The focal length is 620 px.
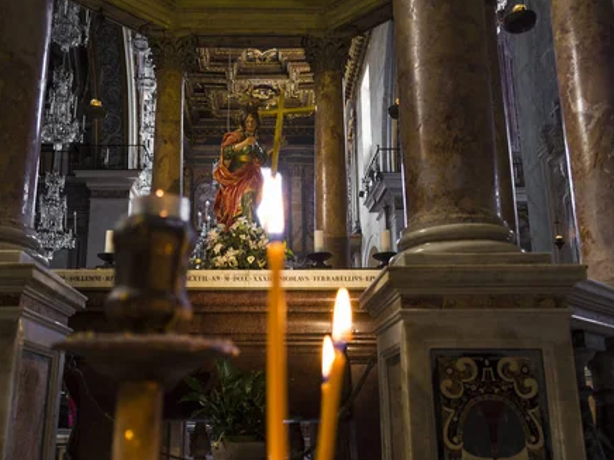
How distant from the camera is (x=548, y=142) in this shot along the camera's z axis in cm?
1058

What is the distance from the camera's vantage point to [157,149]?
931 centimetres

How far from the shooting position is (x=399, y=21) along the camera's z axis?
3.83 m

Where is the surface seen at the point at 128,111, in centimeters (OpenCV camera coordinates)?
(-446, -296, 1520)

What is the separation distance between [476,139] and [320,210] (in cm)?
602

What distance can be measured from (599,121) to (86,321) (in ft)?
14.8

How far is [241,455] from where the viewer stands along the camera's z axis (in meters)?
3.11

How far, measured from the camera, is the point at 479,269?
3083mm

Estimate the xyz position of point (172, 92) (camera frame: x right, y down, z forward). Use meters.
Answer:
(-2.10, -2.16, 9.55)

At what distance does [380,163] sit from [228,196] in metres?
7.54

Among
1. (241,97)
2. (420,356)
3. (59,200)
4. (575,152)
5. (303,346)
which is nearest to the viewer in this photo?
(420,356)

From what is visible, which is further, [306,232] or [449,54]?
[306,232]

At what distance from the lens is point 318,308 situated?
4.66 meters

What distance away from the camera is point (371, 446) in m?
4.35

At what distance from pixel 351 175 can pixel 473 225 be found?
17.8m

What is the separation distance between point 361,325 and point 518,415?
171cm

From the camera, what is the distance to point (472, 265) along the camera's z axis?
3.12 meters

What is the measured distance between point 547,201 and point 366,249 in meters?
7.99

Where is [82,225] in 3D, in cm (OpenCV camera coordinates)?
(-616, -12, 1651)

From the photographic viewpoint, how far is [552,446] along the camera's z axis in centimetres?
295

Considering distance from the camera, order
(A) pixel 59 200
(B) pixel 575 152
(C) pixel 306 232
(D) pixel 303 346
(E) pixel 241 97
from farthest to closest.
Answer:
(C) pixel 306 232
(A) pixel 59 200
(E) pixel 241 97
(B) pixel 575 152
(D) pixel 303 346

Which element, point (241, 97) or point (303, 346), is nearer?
point (303, 346)

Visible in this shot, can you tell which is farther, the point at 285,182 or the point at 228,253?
the point at 285,182
